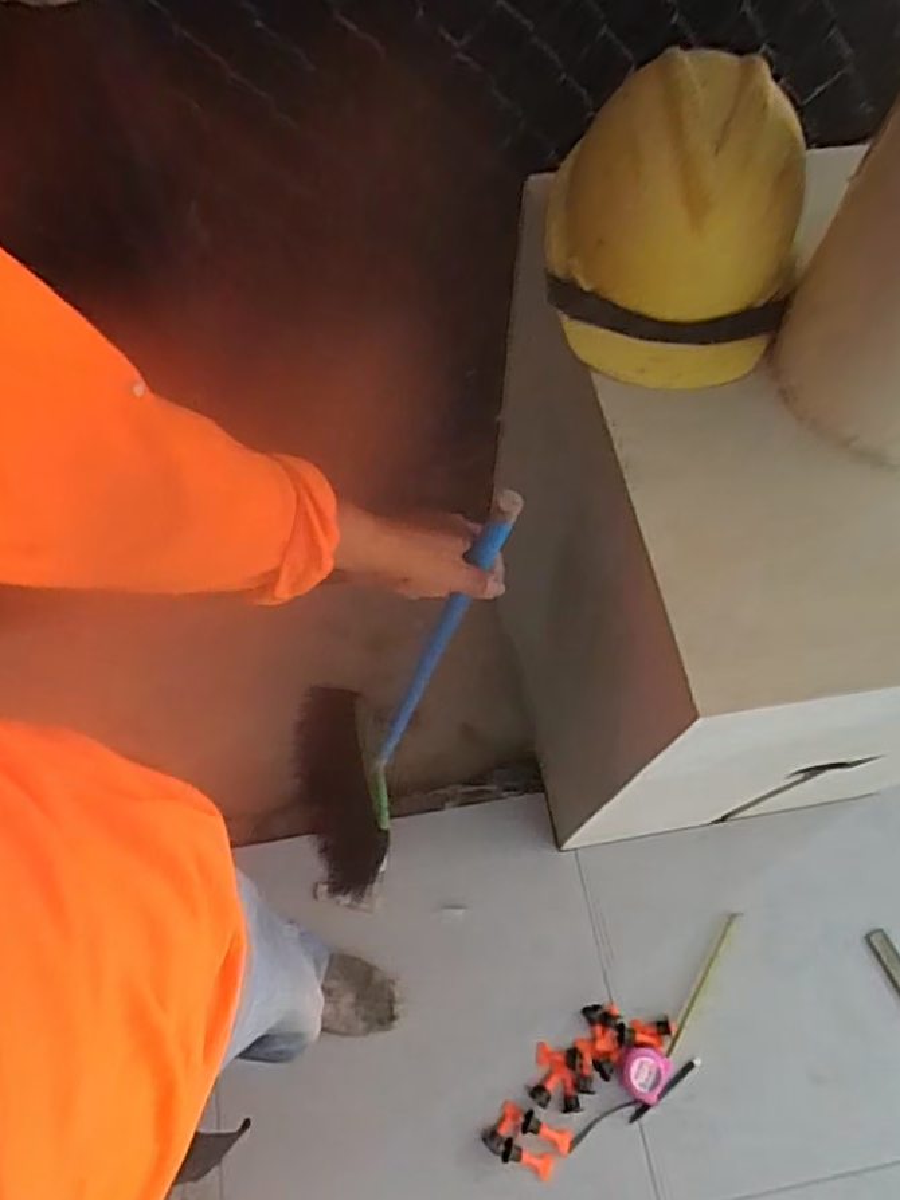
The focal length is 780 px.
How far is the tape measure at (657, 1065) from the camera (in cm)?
121.2
